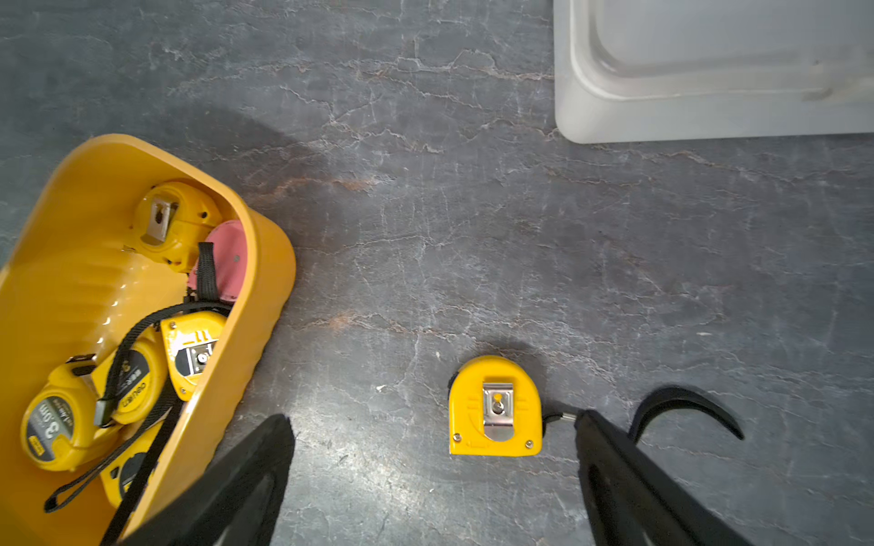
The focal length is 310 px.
**right shift needed to reach the tape measure at (496,425)?**
Yes

**How far is the tape measure at (496,425) beyond where the jaws currently end, along the gripper axis? Report lengths in inches.**
2.6

